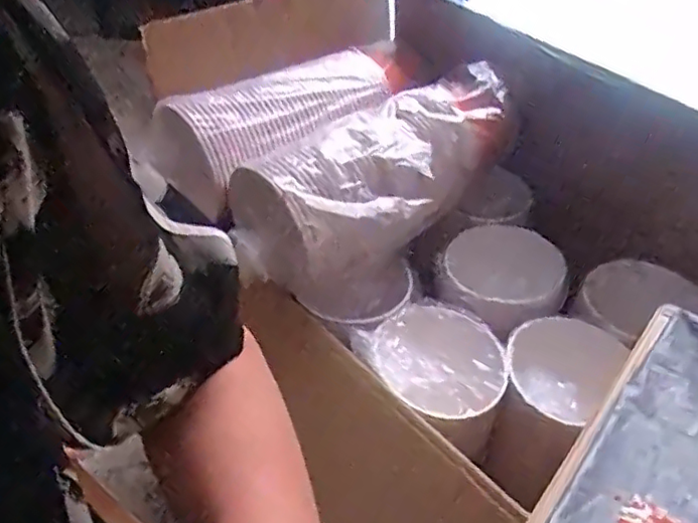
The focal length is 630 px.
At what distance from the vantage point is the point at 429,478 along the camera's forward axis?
66.0 cm

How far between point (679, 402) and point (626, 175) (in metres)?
0.705

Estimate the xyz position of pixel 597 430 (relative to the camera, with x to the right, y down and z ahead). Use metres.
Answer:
(0.182, 0.124, 0.459)

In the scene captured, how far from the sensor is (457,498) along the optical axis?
641 millimetres

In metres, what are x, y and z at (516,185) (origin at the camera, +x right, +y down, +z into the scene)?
(0.288, -0.131, 1.085)

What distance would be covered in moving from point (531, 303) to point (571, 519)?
442 millimetres

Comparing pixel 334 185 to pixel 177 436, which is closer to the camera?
pixel 177 436

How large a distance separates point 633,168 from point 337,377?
0.660m

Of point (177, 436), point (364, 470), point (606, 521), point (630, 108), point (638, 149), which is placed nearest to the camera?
point (177, 436)

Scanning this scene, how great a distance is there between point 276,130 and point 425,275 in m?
0.280

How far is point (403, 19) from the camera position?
3.426 feet

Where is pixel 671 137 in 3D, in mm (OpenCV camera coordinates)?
(458, -177, 895)

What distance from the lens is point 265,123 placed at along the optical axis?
80.0cm

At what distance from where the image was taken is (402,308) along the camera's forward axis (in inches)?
31.64

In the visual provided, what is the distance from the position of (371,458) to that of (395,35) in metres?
0.712

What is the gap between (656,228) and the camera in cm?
115.8

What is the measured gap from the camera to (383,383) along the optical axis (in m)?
0.722

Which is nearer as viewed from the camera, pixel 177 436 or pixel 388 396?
pixel 177 436

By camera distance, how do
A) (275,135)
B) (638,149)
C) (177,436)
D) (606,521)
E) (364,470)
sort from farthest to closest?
(638,149)
(275,135)
(364,470)
(606,521)
(177,436)

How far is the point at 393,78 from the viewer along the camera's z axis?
0.882m

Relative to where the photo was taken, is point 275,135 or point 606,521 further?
point 275,135

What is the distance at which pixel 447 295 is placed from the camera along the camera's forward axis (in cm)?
85.9

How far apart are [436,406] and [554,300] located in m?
0.235
